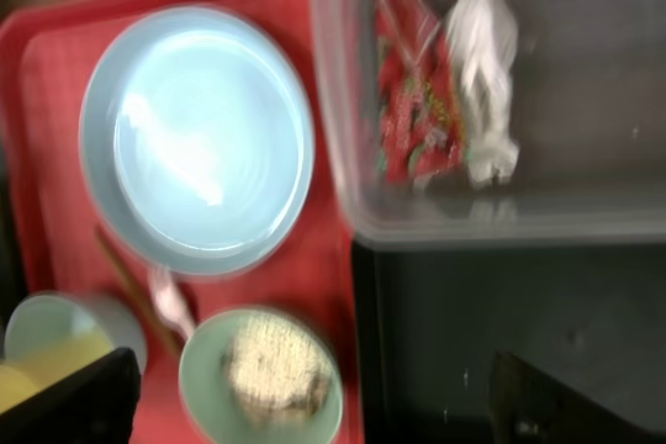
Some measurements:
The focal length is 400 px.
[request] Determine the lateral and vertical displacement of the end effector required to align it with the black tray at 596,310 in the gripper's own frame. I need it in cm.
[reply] 17.5 cm right, then 8.1 cm down.
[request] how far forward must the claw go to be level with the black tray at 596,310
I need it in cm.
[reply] 13.0 cm.
